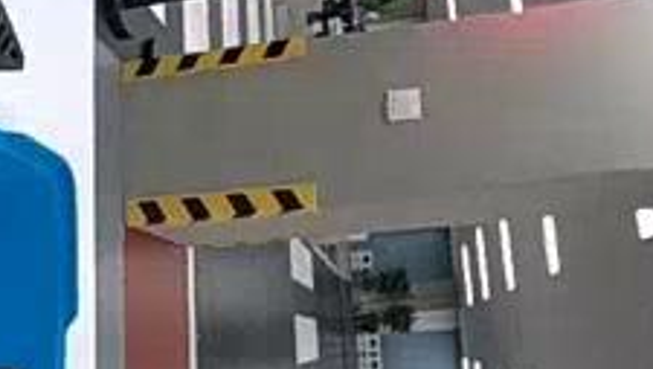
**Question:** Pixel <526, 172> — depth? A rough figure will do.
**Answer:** 239 cm

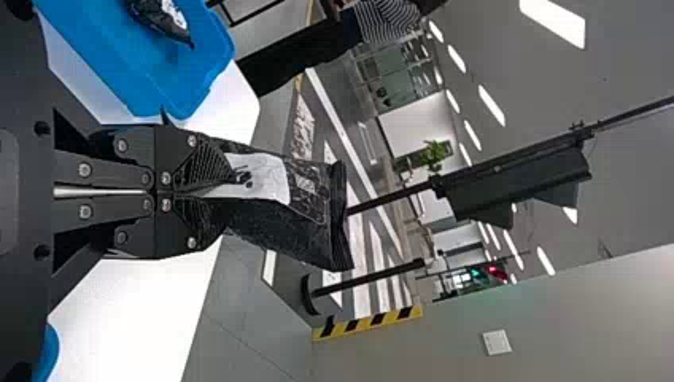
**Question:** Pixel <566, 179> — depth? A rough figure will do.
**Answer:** 177 cm

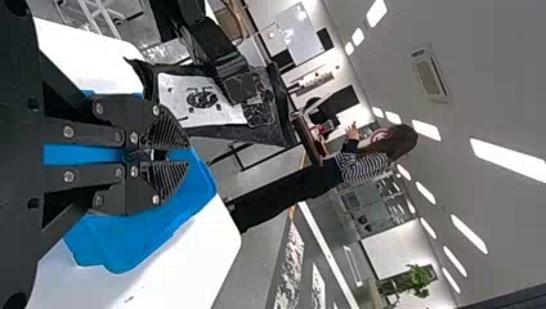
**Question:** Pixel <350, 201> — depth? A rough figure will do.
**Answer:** 744 cm

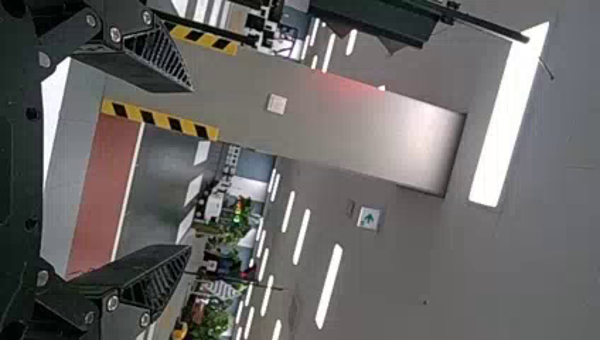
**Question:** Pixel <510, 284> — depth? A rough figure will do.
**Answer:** 180 cm

